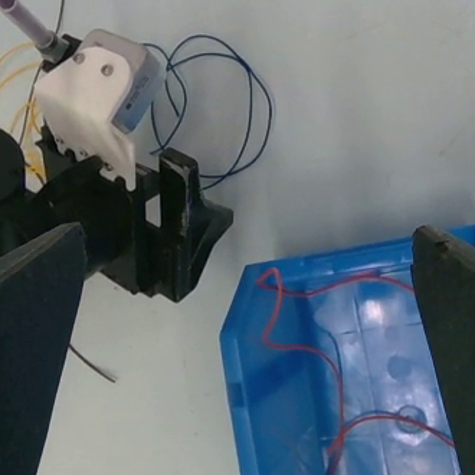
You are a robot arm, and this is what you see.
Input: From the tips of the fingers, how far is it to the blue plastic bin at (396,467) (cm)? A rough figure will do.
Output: 29 cm
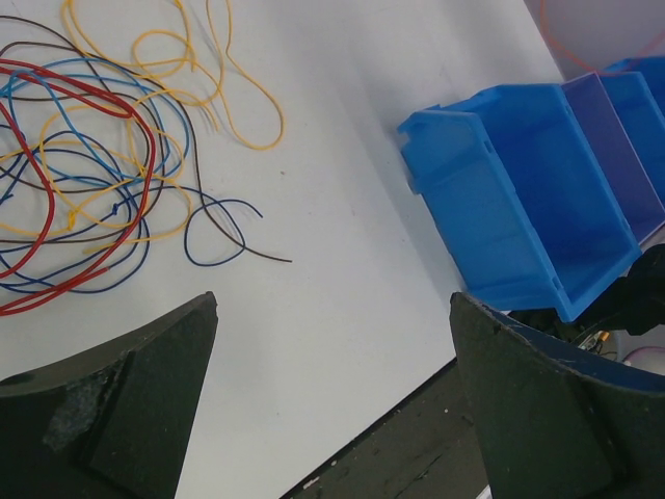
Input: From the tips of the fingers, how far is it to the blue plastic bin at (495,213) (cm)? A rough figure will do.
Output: 28 cm
